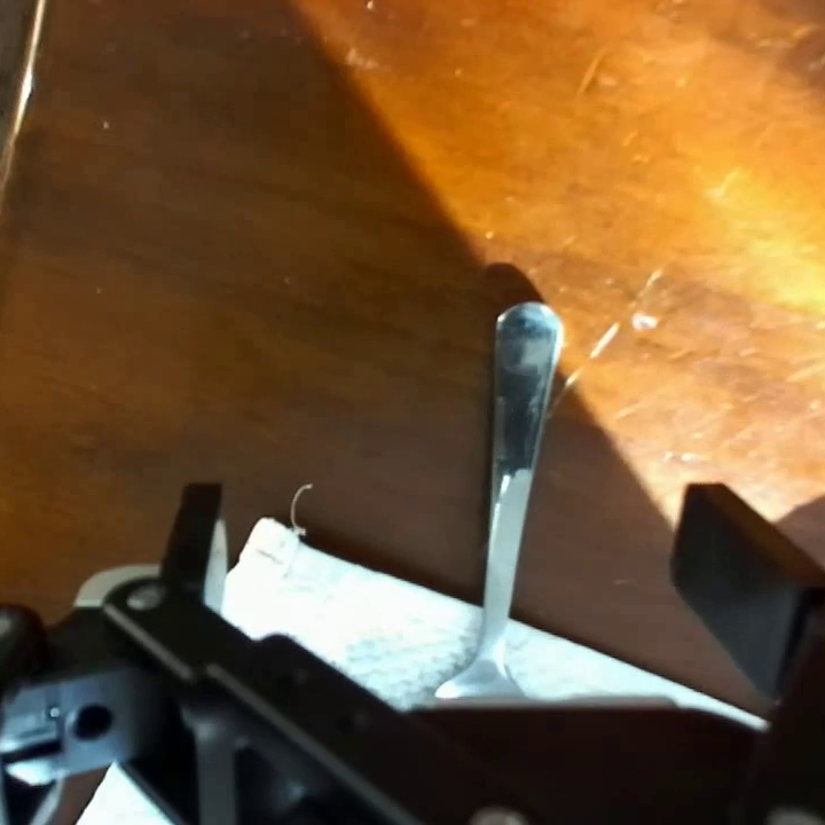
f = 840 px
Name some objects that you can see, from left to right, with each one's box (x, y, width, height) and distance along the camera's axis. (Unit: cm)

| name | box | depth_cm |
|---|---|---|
| white cloth | [79, 519, 678, 306] | 20.5 |
| silver metal spoon | [435, 302, 128, 397] | 18.1 |

